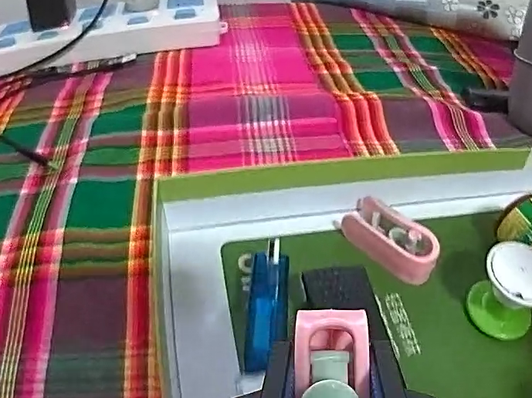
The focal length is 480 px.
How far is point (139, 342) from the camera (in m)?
0.184
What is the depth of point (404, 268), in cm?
21.3
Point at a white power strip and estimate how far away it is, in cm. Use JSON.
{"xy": [183, 20], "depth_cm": 35.3}
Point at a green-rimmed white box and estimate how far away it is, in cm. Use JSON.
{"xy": [205, 212], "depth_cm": 22.2}
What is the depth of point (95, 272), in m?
0.205
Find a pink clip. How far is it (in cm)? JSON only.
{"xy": [367, 226], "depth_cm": 21.6}
